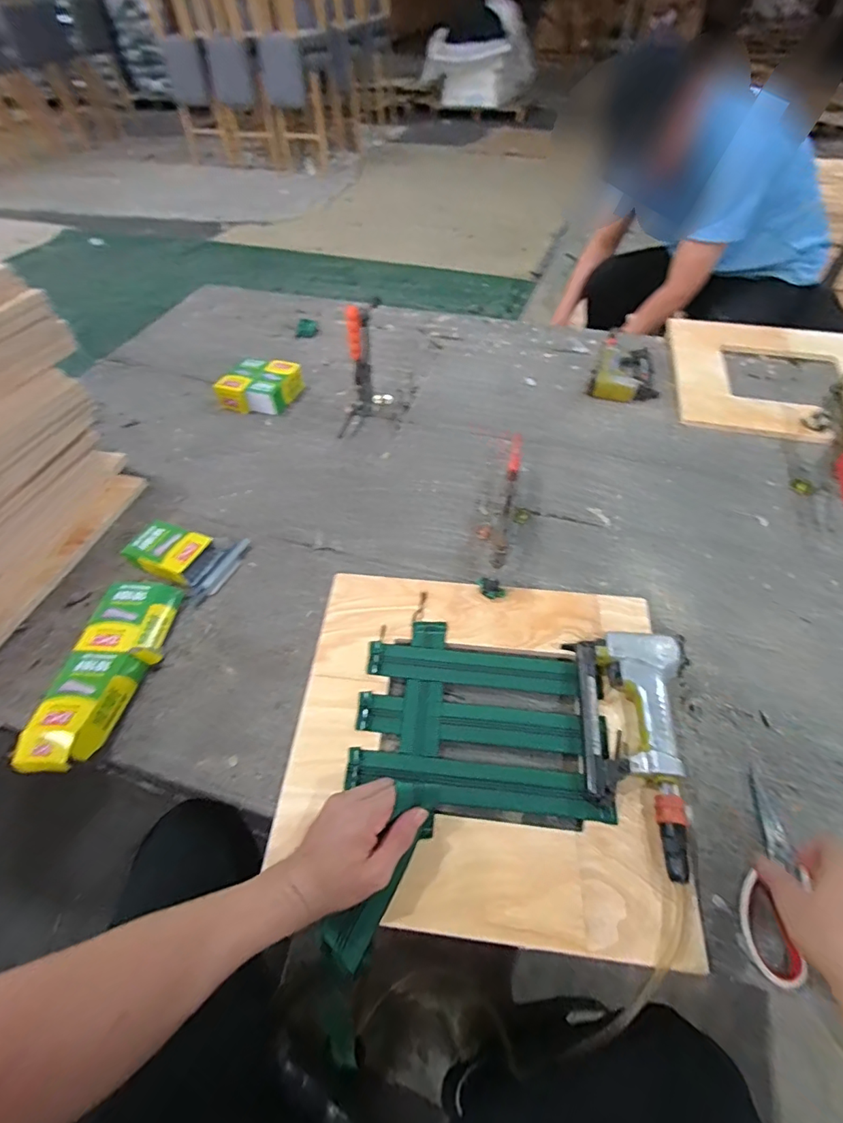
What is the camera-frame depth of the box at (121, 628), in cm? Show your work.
Opposite edges: (73, 651), (182, 590)
Physical size across the view ~ 17.3 cm
Apparent size = sqrt((182 - 73)**2 + (651 - 590)**2) = 125 px
Focal length ~ 480 px
Depth = focal length * physical size / apparent size = 480 * 17.3 / 125 = 66.4 cm
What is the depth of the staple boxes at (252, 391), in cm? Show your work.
Opposite edges: (212, 388), (305, 387)
Physical size across the view ~ 19.5 cm
Apparent size = sqrt((305 - 212)**2 + (388 - 387)**2) = 93 px
Depth = focal length * physical size / apparent size = 480 * 19.5 / 93 = 100.6 cm
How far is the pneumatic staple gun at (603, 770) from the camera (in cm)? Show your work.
Opposite edges: (663, 634), (672, 881)
Physical size across the view ~ 27.6 cm
Apparent size = sqrt((672 - 663)**2 + (881 - 634)**2) = 247 px
Depth = focal length * physical size / apparent size = 480 * 27.6 / 247 = 53.6 cm
